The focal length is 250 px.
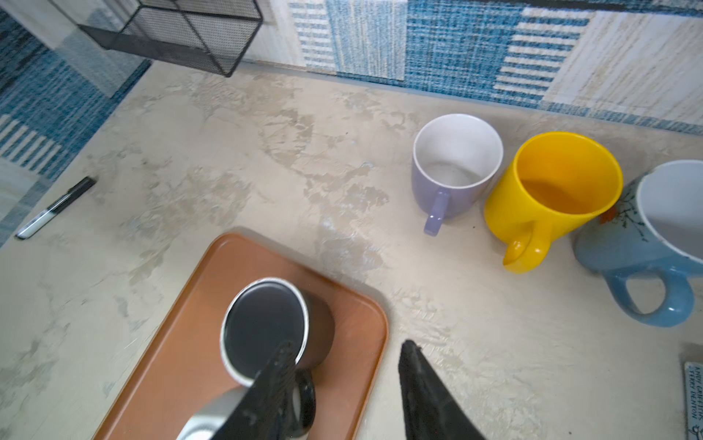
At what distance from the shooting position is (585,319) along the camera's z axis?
254 millimetres

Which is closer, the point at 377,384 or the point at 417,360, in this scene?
the point at 417,360

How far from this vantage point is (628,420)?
0.725 ft

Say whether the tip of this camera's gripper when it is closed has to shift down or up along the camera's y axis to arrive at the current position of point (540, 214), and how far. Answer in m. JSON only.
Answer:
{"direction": "up", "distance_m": 0.052}

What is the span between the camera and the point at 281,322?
0.209 meters

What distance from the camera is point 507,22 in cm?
30.9

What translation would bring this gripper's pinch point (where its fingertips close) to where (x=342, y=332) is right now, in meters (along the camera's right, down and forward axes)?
(-0.004, 0.075, 0.192)

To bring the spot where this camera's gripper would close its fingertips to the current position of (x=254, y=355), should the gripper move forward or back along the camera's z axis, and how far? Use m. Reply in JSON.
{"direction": "forward", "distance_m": 0.109}

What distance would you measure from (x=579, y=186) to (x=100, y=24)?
0.895 m

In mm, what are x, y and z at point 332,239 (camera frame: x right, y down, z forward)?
(-20, 29, 335)

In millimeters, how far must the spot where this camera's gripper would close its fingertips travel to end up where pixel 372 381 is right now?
201

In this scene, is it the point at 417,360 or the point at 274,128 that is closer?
the point at 417,360

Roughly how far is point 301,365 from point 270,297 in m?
0.060

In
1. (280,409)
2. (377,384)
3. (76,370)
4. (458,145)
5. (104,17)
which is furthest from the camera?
(104,17)

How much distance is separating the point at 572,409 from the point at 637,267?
134 mm

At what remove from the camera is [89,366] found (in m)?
0.331

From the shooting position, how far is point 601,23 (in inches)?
10.84

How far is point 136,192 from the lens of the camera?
435 mm

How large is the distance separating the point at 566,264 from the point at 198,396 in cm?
44.5

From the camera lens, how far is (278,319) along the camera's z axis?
210 millimetres

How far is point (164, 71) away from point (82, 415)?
60.4 centimetres

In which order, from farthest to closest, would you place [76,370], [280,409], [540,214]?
[76,370] > [540,214] > [280,409]

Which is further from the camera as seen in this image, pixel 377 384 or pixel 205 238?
pixel 205 238

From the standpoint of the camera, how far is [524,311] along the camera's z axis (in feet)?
0.872

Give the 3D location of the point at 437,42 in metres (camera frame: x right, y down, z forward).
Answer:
(0.132, -0.239, 0.362)

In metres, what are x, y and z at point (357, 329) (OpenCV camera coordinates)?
(0.011, 0.121, 0.285)

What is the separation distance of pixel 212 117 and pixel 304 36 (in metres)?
0.221
